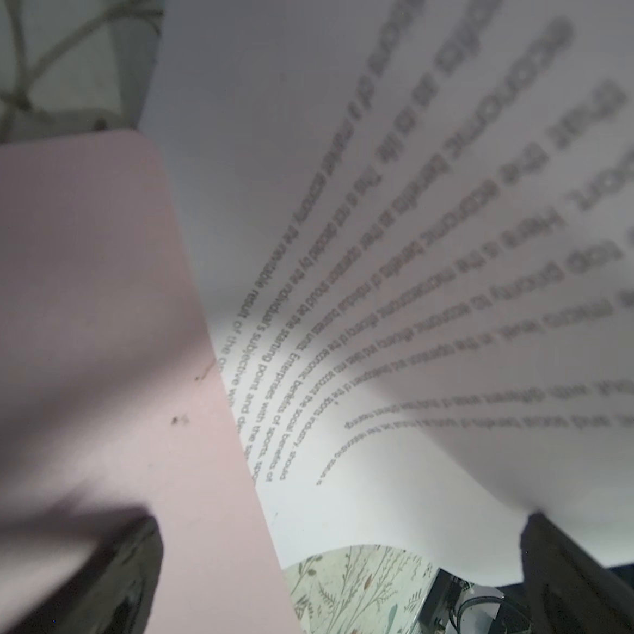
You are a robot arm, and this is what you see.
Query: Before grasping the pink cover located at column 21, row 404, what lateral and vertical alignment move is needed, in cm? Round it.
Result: 6 cm to the left, 4 cm up.
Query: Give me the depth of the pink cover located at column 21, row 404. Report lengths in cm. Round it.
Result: About 7 cm.
